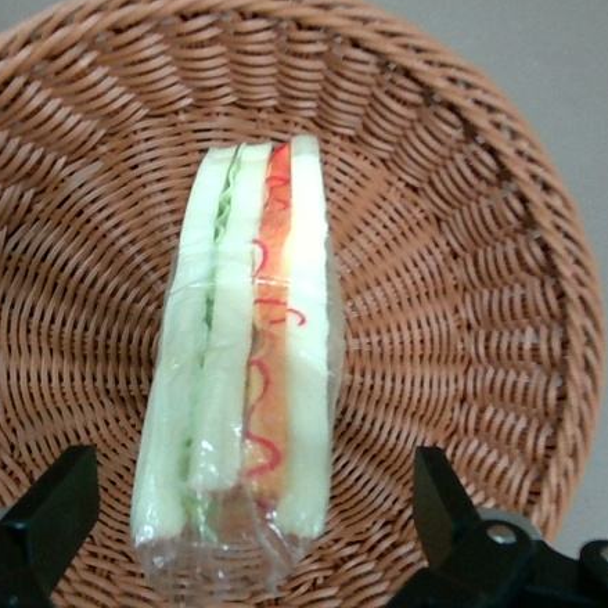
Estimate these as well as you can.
- For alignment with the basket near (478, 277), is a rightward move of the end effector required? Answer in JSON.
- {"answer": true}
- To get the tool pointing straight at the sandwich near (245, 359), which way do I go and by how much in centimeters? Answer in JSON. Count right and down as positive.
- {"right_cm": -0.3, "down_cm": -3.3}
- How much up-down offset separates the basket near (478, 277) from the TCP's approach line in the tool frame in centimeters? Answer in JSON. Count down as positive.
- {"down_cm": -4.1}
- How far must I push the gripper forward so the fingertips line up with the basket near (478, 277) in centimeters? Answer in JSON.
- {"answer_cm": 8.3}
